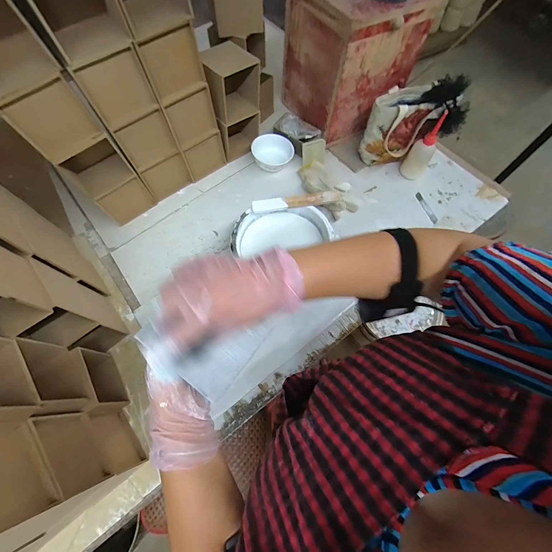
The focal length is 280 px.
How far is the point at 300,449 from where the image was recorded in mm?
251

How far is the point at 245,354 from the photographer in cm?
31.9

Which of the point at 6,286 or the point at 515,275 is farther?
the point at 6,286

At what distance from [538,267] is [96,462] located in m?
0.580

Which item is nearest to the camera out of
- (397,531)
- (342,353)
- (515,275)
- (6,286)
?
(397,531)

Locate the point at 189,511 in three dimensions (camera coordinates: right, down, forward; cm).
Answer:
(-8.3, 22.6, 26.8)

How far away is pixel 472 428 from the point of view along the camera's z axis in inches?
7.07

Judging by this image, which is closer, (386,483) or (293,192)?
(386,483)

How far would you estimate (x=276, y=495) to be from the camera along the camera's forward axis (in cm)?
23.8

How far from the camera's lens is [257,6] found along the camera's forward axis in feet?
2.141

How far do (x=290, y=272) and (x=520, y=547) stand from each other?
0.219 metres

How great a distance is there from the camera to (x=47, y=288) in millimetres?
430

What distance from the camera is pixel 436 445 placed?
0.603 feet

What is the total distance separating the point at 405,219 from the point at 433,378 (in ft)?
1.970

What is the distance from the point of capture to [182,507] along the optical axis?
27.0 centimetres

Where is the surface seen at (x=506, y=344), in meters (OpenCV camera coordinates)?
(0.170, 0.050, 0.207)

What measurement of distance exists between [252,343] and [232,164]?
24.05 inches

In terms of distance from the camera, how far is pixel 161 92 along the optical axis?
1.817 feet

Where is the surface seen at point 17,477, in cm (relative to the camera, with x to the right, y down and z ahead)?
(-27.9, 21.6, 30.0)

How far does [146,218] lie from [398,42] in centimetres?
73.4

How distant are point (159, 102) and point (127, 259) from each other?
0.356m

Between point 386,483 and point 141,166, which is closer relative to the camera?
point 386,483

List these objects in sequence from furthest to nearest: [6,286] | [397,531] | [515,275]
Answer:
[6,286] → [515,275] → [397,531]
